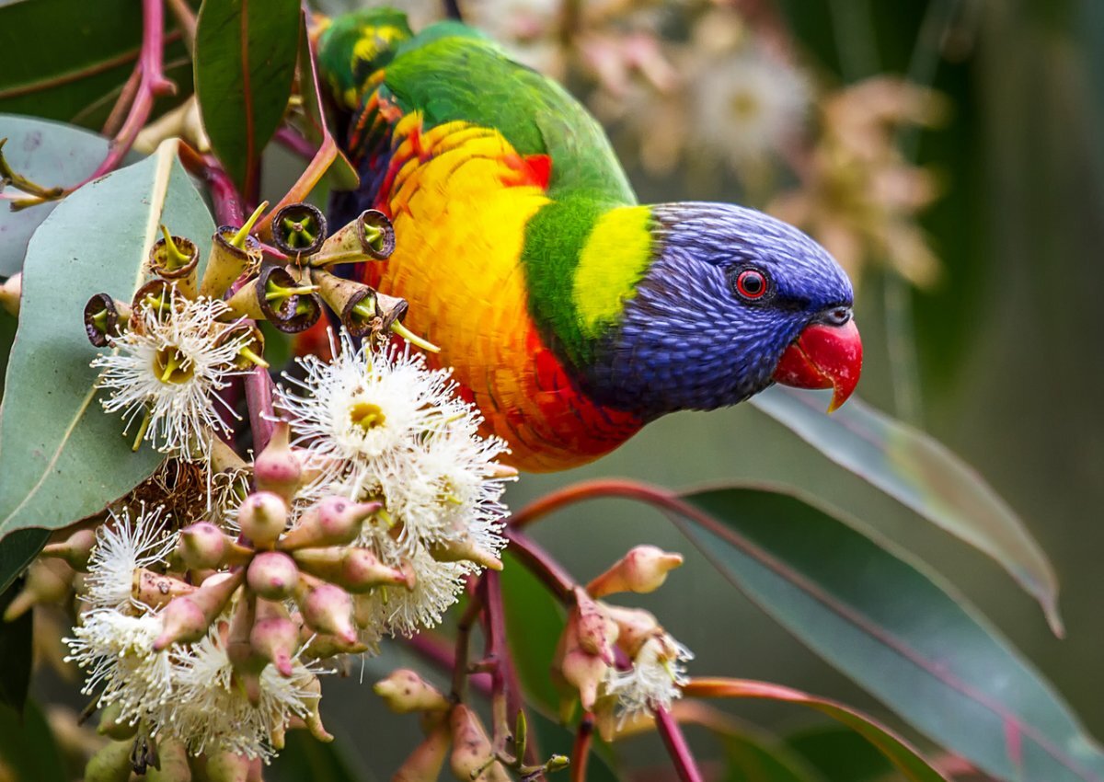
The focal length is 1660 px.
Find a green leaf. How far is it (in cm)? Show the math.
Location: (921, 482)
Edge pixels: (775, 386), (1055, 577)
Size in pixels = sqrt((1055 - 775)^2 + (577 - 386)^2) = 339 px
Actual size: about 8.6 cm
Depth = focal length * actual size / size in pixels = 1660 * 8.6 / 339 = 42.1 cm
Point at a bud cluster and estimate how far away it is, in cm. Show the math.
Location: (620, 648)
Edge pixels: (605, 736), (638, 546)
Size in pixels = sqrt((638 - 605)^2 + (736 - 546)^2) = 193 px
Actual size: about 3.9 cm
Depth = focal length * actual size / size in pixels = 1660 * 3.9 / 193 = 33.5 cm
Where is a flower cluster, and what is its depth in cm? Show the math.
Location: (401, 473)
Edge pixels: (343, 334), (454, 601)
Size in pixels = sqrt((454 - 343)^2 + (601 - 334)^2) = 289 px
Actual size: about 5.0 cm
Depth = focal length * actual size / size in pixels = 1660 * 5.0 / 289 = 28.7 cm
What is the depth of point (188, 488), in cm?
29.6
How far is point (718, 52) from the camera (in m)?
0.529
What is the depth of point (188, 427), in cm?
28.7
